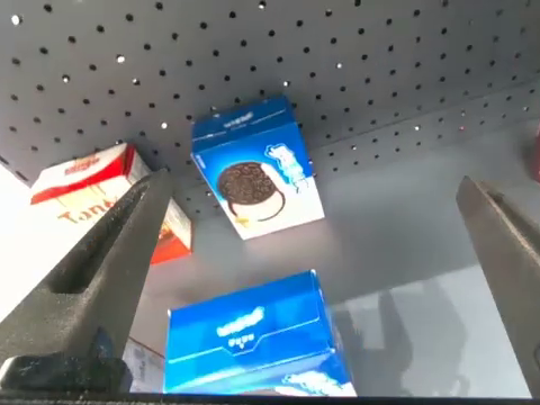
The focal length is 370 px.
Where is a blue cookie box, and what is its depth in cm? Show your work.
Pixel: (253, 339)
Edges: (169, 333), (335, 333)
Size in the image = 335 - 169 = 166 px
Physical size ≈ 9.5 cm
Distance = focal length × physical size / size in the image = 370 × 9.5 / 166 = 21.2 cm
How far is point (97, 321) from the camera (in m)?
0.076
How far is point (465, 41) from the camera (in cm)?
34.7
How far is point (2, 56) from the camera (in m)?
0.295
